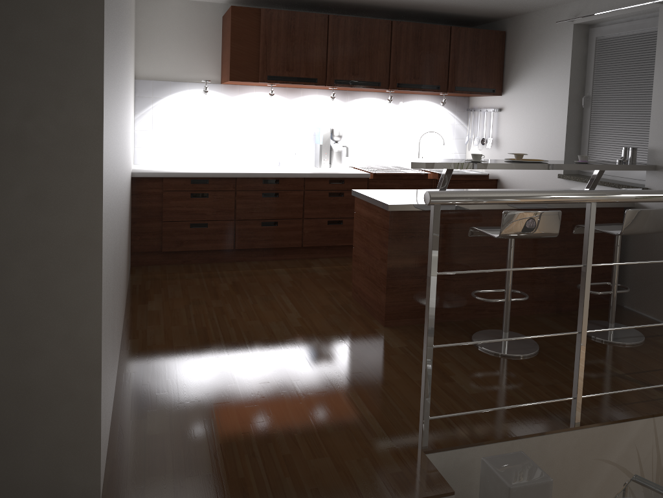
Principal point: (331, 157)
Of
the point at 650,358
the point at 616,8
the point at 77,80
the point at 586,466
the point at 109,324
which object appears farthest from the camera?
the point at 616,8

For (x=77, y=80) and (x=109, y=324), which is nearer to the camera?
(x=77, y=80)

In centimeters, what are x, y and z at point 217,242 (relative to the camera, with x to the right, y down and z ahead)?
(-99, 73, 493)

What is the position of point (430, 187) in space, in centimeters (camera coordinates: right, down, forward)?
(96, 29, 553)

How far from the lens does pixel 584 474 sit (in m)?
2.54

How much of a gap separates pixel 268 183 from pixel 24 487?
3338 mm

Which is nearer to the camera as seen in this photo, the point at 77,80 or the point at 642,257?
the point at 77,80

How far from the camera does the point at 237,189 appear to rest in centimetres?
495

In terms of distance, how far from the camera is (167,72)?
5.30 metres

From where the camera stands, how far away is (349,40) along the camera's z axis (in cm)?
514

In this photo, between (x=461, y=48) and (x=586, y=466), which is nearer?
(x=586, y=466)

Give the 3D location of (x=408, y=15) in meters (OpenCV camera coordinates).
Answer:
(0.77, -1.42, 5.66)

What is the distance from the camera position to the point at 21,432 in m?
1.81

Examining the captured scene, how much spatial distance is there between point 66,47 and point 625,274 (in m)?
4.04

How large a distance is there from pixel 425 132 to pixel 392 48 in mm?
1033

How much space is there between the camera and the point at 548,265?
3.95 m

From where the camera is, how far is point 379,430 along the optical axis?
242cm

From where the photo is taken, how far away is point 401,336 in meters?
3.47

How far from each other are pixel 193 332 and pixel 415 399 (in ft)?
4.64

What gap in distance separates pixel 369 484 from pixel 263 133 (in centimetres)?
391

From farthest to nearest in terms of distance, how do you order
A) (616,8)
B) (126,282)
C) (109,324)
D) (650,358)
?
(616,8) → (126,282) → (650,358) → (109,324)

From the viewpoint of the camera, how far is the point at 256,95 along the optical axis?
5.56m

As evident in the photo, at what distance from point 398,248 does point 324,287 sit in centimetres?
102
